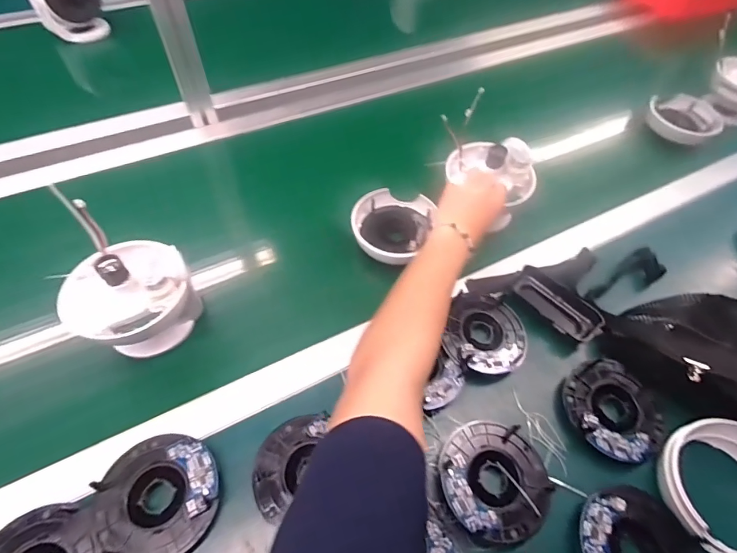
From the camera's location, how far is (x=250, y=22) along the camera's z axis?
101.7 centimetres

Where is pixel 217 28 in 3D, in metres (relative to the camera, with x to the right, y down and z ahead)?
(-0.358, -0.589, 0.991)

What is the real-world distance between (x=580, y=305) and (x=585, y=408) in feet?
0.413

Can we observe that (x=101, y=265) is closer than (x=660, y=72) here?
Yes

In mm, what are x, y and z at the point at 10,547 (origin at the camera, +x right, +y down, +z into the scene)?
(-292, 221, 359)

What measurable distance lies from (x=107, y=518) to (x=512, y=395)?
0.401 m

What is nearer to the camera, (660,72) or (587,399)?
(587,399)

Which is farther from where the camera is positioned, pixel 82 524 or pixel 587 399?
pixel 587 399

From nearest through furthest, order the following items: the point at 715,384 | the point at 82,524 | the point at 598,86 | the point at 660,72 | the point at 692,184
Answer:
the point at 82,524 < the point at 715,384 < the point at 692,184 < the point at 660,72 < the point at 598,86

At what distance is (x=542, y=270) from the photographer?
55.4cm

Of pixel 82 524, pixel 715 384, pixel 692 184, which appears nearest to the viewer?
pixel 82 524

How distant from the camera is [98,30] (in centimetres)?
84.6

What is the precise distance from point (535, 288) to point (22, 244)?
188.0cm

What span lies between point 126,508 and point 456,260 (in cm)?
37.8

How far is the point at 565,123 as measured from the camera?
1.680 m

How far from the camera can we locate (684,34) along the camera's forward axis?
114.4cm

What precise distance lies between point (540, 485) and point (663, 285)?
415mm

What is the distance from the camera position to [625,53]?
4.306ft

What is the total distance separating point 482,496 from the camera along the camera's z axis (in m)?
0.395

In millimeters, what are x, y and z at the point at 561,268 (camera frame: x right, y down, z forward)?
(248, -10, 536)

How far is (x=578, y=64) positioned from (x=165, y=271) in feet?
5.201

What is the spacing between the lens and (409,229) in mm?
567

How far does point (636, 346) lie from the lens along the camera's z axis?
0.464 meters
